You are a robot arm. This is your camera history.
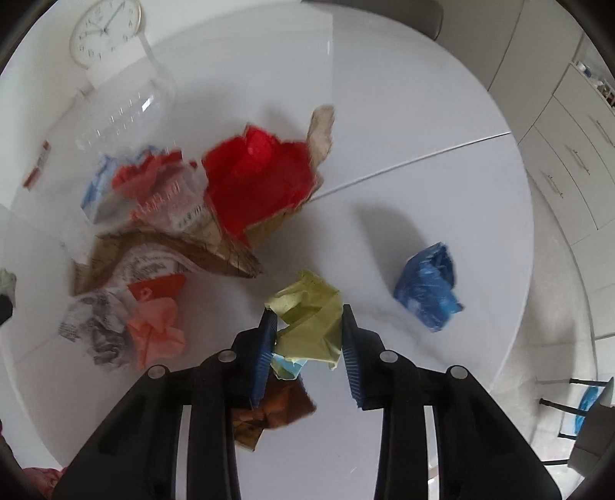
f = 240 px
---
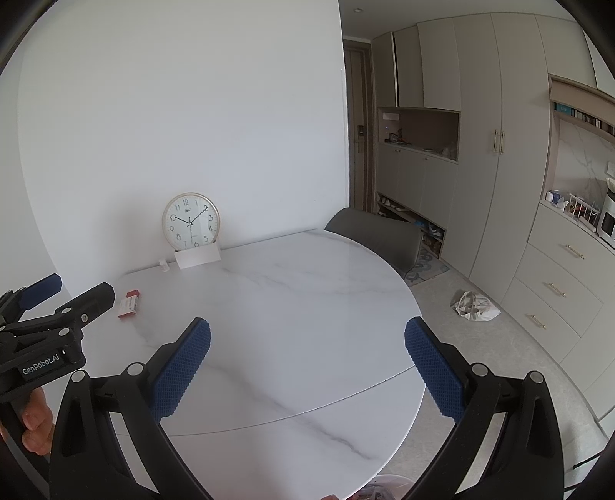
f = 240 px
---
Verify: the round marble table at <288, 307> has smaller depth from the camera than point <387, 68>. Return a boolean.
True

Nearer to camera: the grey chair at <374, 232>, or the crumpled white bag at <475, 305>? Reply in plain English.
It's the grey chair.

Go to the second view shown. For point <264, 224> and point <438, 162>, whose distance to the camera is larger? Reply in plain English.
Point <438, 162> lies farther out.

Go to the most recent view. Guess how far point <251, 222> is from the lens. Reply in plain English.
That's 104.1 centimetres.

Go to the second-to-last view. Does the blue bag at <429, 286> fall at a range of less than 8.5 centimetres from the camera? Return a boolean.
False

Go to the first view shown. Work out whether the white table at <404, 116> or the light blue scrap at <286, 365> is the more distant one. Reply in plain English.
The white table, I'd say.

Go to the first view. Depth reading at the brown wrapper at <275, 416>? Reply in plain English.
Close to 10.5 centimetres.

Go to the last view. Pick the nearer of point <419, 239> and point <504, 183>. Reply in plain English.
Looks like point <419, 239>.

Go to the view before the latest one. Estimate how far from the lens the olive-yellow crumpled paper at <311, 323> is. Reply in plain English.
The depth is 10.7 centimetres.

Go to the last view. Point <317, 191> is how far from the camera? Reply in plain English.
Its depth is about 108.6 centimetres.

